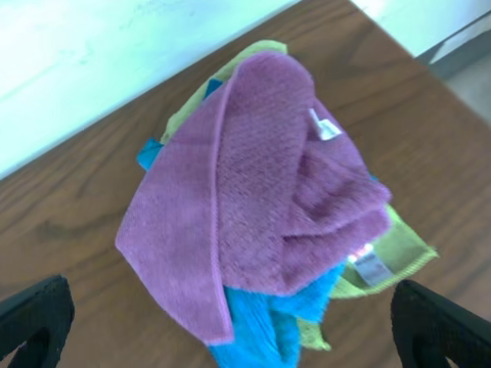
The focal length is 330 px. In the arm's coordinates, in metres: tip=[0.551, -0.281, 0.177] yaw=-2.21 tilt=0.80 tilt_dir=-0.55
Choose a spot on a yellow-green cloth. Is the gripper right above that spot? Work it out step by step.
Yellow-green cloth: pixel (264, 45)
Where the gripper would land: (246, 308)
Gap right in the picture ≈ 0.020 m
Gap up in the picture ≈ 0.240 m
Picture right, in the arm's axes = (cos(yaw), sin(yaw)) = (cos(-2.21), sin(-2.21)) = (-0.597, -0.803)
Picture up, in the arm's axes = (-sin(yaw), cos(yaw)) = (0.803, -0.597)
Move = gap right * picture right + gap up * picture up = 0.020 * (-0.597, -0.803) + 0.240 * (0.803, -0.597) = (0.181, -0.159) m
New position = tip + move = (0.551, -0.281) + (0.181, -0.159) = (0.732, -0.440) m
Distance to move = sqrt(0.181^2 + (-0.159)^2) = 0.241 m
Lined up (within 0.02 m)? 0.241 >= 0.02, so no
